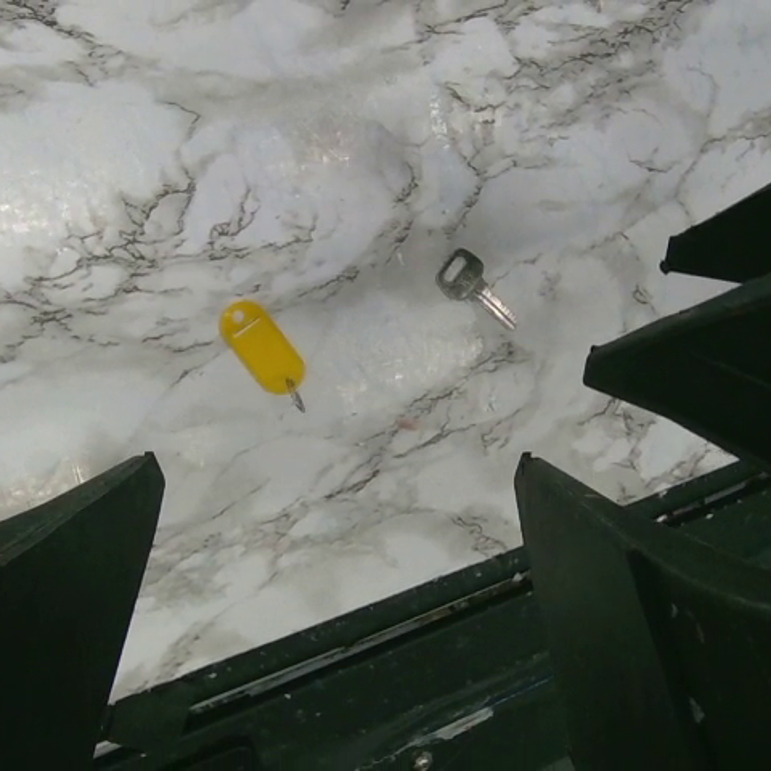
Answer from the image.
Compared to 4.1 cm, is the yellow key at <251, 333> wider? No
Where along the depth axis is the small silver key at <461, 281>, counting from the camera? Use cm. Its depth is about 31.8 cm.
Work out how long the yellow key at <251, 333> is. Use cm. 5.5 cm, roughly.
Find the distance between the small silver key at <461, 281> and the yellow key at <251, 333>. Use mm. Just about 109 mm.
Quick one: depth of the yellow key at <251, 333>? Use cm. 28.8 cm or so.
